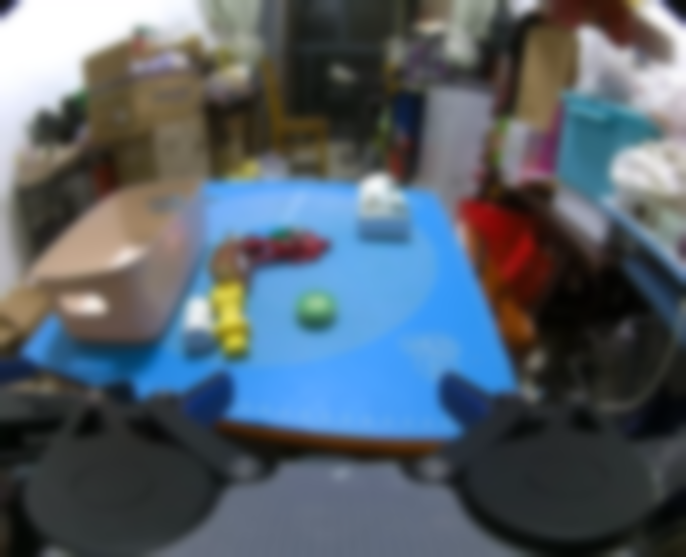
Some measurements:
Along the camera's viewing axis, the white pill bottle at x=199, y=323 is 13.0 in out.
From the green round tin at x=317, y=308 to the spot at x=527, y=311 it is 30.0 in.
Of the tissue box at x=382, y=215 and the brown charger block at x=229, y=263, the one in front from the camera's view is the brown charger block.
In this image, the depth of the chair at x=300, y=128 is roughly 76.2 in.
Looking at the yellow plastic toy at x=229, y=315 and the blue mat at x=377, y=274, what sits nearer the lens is the yellow plastic toy.
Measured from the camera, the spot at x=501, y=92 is 42.6 in away.
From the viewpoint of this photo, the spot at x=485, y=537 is 1.5 in away.
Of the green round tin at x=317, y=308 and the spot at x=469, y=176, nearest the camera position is the green round tin at x=317, y=308.
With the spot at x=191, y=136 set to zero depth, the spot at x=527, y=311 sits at -10.6 in.
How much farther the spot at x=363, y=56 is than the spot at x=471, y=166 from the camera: 42.8 in.
